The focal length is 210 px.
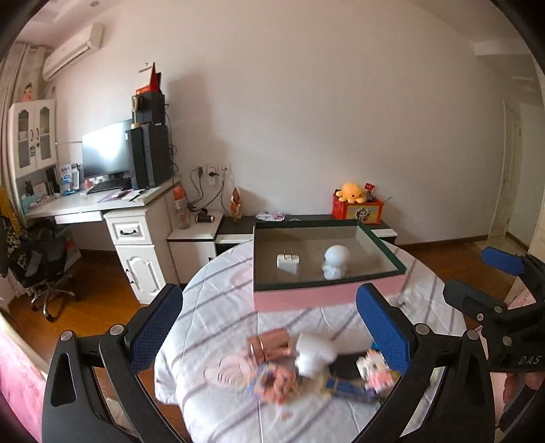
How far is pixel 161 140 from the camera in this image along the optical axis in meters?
1.100

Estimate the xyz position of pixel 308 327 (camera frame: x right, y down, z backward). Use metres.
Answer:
(0.062, 0.159, -0.290)

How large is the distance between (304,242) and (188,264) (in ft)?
3.068

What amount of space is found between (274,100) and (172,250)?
1.148 m

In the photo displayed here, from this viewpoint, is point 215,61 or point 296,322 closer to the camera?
point 296,322

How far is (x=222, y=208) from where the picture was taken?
147.8 centimetres

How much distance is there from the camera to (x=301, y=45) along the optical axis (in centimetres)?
103.2

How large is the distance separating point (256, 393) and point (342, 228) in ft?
1.450

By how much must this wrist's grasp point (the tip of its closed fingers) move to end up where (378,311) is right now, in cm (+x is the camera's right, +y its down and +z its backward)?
(5.0, 0.4, 5.2)

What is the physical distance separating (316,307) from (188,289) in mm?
238

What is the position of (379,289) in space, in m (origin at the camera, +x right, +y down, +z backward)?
(0.201, 0.117, -0.325)

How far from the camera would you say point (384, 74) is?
1.099m

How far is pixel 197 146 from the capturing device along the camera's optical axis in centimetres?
129.8

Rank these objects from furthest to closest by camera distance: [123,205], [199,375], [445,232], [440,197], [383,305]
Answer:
[445,232]
[440,197]
[123,205]
[199,375]
[383,305]

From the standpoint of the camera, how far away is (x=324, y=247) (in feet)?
1.649

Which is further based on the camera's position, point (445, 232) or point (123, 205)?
point (445, 232)

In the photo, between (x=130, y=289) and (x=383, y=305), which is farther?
(x=130, y=289)

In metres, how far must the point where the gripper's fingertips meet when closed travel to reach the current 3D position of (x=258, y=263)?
0.318

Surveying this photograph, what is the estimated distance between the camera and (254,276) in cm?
32.8

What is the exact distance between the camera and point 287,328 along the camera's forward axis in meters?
0.292

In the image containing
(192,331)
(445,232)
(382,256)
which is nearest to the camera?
(192,331)

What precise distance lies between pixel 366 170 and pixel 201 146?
3.913 ft

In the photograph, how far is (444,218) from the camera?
160.1cm

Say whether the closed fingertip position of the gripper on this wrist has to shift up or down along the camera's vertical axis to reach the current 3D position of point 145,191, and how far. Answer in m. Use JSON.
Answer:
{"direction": "up", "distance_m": 0.217}

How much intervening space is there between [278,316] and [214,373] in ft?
0.461

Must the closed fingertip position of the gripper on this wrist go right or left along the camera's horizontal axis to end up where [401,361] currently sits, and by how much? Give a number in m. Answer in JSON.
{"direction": "right", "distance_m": 0.050}

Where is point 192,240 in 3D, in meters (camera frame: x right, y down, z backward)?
(-0.433, 0.090, -1.152)
